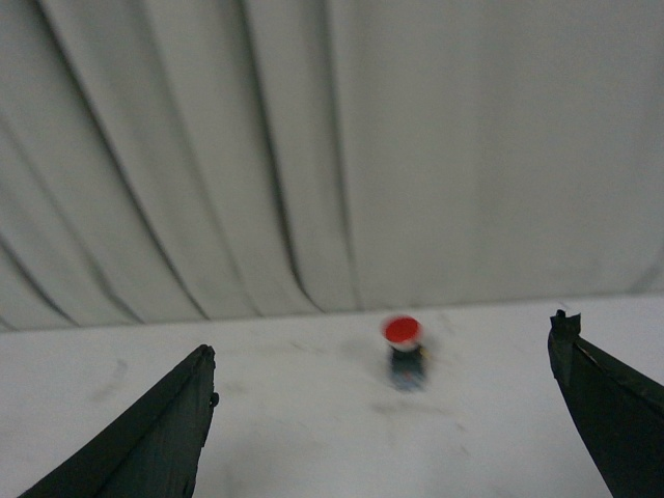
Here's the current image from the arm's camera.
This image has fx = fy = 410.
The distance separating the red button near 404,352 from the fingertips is 0.333 meters.
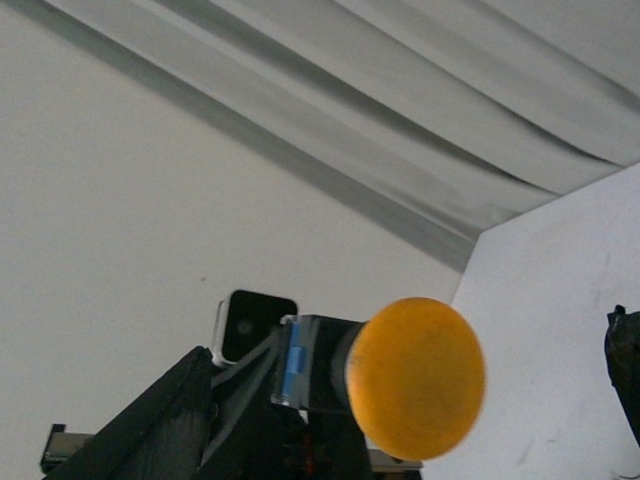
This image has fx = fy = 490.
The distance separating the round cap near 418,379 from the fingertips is 0.021 meters.
